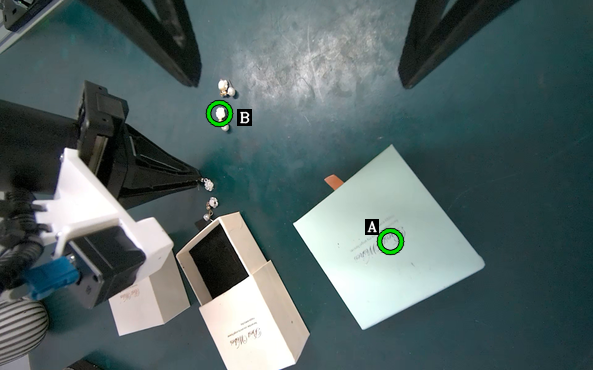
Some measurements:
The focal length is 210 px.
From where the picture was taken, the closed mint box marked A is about 138 mm away.
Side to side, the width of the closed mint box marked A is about 89 mm.
